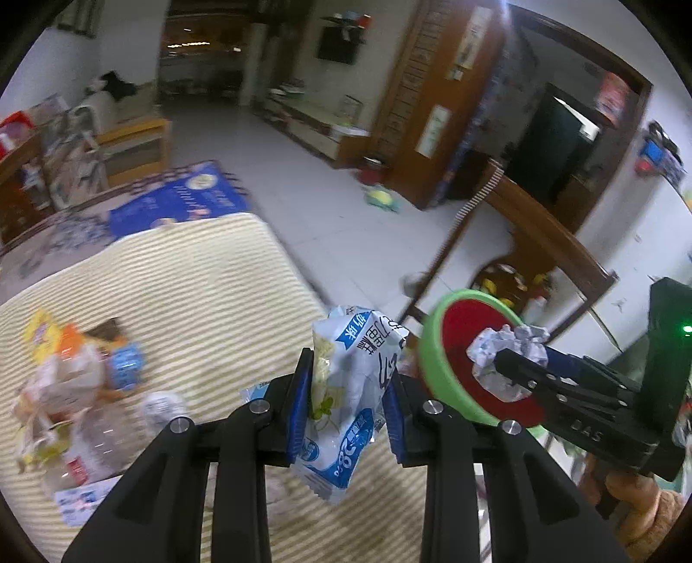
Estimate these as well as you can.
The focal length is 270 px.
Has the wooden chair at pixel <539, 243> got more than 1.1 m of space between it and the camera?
No
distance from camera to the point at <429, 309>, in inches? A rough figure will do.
58 in
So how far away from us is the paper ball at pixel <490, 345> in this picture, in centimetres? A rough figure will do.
17 cm
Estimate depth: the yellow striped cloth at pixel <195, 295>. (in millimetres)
304 mm
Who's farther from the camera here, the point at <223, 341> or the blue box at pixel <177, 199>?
The blue box at pixel <177, 199>
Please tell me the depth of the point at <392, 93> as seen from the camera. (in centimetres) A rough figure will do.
187 cm
